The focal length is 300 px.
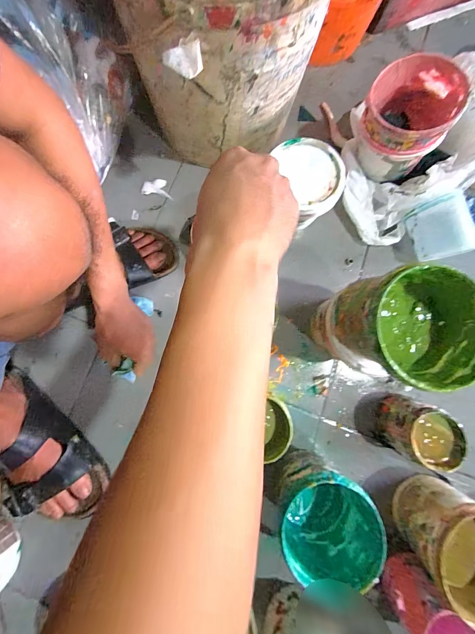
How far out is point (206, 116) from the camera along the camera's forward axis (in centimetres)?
39.8

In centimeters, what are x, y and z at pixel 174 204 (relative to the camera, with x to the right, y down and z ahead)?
(-12.9, -23.9, 56.4)

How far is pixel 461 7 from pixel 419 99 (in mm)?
431

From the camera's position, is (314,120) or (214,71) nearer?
(214,71)

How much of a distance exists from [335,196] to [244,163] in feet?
0.975

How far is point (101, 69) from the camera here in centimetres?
38.4

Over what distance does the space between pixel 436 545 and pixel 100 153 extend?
73.7 cm

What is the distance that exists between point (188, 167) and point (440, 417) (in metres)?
0.589

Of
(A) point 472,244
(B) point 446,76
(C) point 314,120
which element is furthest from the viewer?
(C) point 314,120

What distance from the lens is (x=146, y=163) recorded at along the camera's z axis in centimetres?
55.0

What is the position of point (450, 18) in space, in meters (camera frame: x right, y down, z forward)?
(0.488, -0.692, 0.596)

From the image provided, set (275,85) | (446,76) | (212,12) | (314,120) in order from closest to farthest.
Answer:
(212,12) → (275,85) → (446,76) → (314,120)

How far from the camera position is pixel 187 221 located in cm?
56.3

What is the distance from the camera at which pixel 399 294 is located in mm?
392

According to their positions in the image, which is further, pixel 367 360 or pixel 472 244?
pixel 472 244

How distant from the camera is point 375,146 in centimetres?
45.7

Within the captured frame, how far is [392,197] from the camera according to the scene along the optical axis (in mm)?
513

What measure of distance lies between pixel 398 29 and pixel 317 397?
81.4cm

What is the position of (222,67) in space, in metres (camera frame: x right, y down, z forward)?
(-0.019, -0.304, 0.306)

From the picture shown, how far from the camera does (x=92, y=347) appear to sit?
563mm

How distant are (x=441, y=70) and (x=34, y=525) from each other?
3.253ft

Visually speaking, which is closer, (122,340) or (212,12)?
(212,12)

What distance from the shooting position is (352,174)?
1.741 ft
